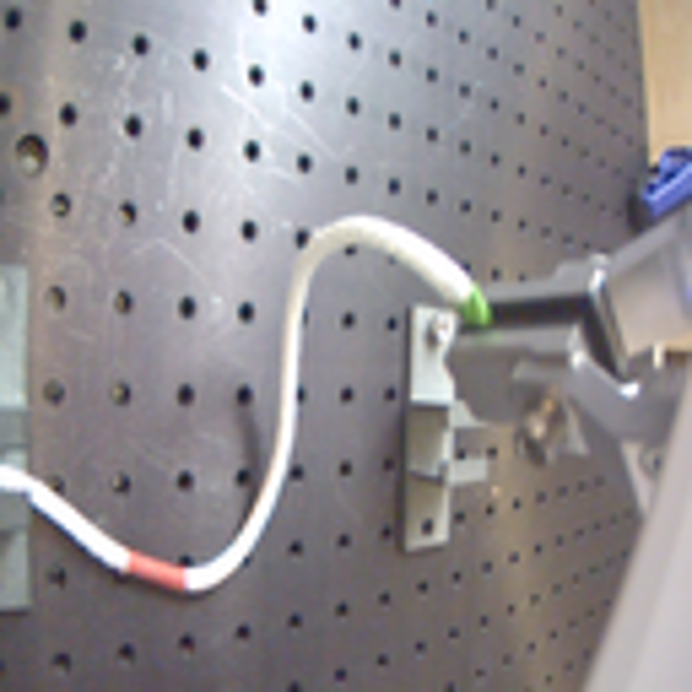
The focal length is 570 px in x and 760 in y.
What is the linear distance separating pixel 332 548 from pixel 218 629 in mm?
59

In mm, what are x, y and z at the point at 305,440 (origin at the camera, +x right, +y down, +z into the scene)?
(-19, 29, 241)

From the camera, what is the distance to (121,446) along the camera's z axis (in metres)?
0.20

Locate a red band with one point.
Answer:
[170,581]

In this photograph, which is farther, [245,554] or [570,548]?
[570,548]

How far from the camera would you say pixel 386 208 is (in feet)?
0.87

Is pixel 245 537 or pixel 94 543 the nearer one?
pixel 94 543

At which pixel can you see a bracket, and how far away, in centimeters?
(451,418), 28.2 centimeters

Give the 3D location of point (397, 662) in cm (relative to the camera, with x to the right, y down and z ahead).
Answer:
(2.4, 12.0, 27.3)

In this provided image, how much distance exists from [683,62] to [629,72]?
0.56 m

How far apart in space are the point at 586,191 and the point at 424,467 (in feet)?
0.69

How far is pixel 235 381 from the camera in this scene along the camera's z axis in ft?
0.73

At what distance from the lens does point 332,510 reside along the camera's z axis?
0.25 meters

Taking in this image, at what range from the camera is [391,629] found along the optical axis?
0.889 feet

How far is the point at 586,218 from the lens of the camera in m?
0.37

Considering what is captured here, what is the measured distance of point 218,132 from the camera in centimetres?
21.5

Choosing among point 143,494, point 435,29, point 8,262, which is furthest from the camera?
point 435,29

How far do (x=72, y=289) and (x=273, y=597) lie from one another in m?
0.12

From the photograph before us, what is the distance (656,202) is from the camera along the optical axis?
15.57 inches
